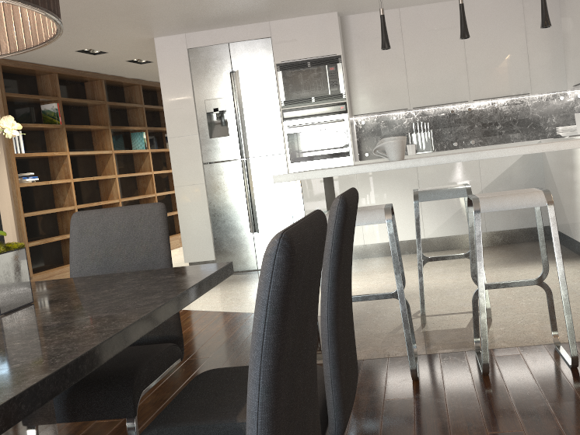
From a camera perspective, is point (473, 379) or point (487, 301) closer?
point (473, 379)

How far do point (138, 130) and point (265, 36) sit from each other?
354 cm

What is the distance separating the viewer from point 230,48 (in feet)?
22.9

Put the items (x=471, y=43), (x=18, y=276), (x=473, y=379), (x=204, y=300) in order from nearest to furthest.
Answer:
(x=18, y=276) → (x=473, y=379) → (x=204, y=300) → (x=471, y=43)

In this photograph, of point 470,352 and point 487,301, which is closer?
point 470,352

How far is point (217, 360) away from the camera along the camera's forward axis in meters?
3.91

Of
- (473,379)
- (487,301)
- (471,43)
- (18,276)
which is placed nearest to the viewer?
(18,276)

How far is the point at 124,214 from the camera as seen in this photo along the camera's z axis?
8.38ft

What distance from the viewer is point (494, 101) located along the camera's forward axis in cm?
712

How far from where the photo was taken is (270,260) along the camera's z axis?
81 cm

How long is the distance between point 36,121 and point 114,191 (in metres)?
1.40

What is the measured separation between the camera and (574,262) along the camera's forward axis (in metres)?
5.37

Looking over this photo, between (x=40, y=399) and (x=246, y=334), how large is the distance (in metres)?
3.38

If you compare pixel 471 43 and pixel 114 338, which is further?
pixel 471 43

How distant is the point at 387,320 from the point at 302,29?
3618mm

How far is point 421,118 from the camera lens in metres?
7.27

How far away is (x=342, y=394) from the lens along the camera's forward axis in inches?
60.6

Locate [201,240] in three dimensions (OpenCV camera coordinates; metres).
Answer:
(-0.92, 0.24, 7.22)

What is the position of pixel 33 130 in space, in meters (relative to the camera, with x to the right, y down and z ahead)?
(-2.95, -1.00, 8.11)

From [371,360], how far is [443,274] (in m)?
2.24

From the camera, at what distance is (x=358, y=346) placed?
380 centimetres

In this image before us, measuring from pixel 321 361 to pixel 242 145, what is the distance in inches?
152

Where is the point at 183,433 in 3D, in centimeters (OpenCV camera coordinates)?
(-24, 49, 158)
